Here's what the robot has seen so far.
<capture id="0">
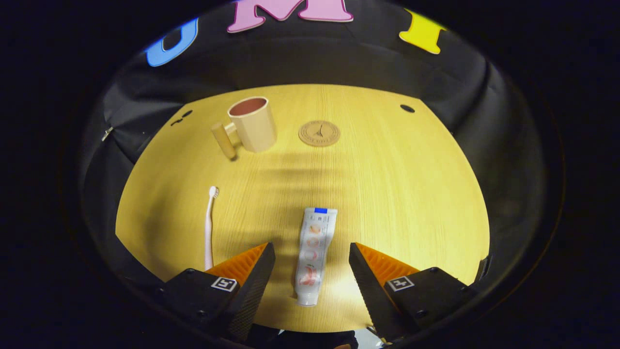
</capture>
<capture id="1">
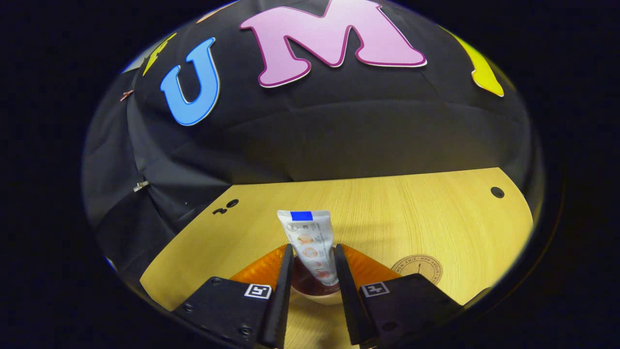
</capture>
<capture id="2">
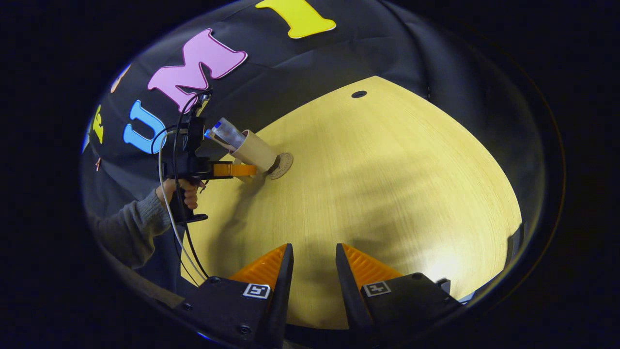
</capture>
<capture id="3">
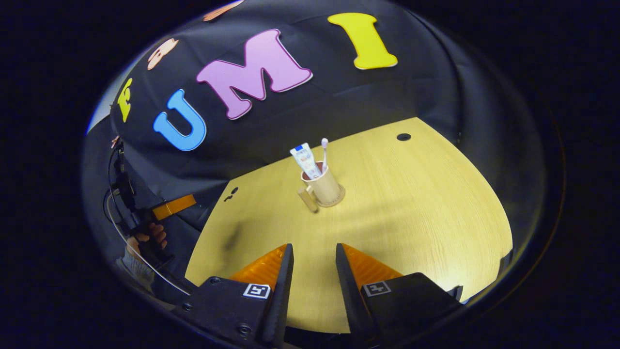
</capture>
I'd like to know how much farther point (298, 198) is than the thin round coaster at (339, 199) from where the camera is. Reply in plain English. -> Depth-wise, point (298, 198) exceeds the thin round coaster at (339, 199) by 0.089 metres.
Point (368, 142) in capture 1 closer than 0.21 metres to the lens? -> no
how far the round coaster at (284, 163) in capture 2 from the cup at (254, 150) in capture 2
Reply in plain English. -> The direct distance between the round coaster at (284, 163) in capture 2 and the cup at (254, 150) in capture 2 works out to 0.094 metres.
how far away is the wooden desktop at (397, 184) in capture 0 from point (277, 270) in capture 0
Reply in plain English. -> Measured in 3D, the distance from point (277, 270) in capture 0 to the wooden desktop at (397, 184) in capture 0 is 0.271 metres.
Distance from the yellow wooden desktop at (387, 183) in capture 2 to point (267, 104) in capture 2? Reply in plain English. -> The 3D distance between point (267, 104) in capture 2 and the yellow wooden desktop at (387, 183) in capture 2 comes to 0.553 metres.
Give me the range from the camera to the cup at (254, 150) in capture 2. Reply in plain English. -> In camera coordinates, the cup at (254, 150) in capture 2 has a depth of 0.355 metres.
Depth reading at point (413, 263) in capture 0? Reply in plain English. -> The camera is separated from point (413, 263) in capture 0 by 0.180 metres.
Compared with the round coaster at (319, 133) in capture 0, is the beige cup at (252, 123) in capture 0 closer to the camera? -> yes
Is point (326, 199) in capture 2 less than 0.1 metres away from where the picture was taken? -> no
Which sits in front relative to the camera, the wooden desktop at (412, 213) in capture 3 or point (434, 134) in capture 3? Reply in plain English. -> Of the wooden desktop at (412, 213) in capture 3 and point (434, 134) in capture 3, the camera is closer to the wooden desktop at (412, 213) in capture 3.
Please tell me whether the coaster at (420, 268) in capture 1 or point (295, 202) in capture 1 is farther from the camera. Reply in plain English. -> Of the coaster at (420, 268) in capture 1 and point (295, 202) in capture 1, the more distant from the viewpoint is point (295, 202) in capture 1.
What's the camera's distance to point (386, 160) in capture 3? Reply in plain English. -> The camera sees point (386, 160) in capture 3 at a depth of 0.439 metres.
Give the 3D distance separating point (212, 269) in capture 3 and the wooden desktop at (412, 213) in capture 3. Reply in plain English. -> The wooden desktop at (412, 213) in capture 3 lies at a distance from point (212, 269) in capture 3 of about 0.714 metres.
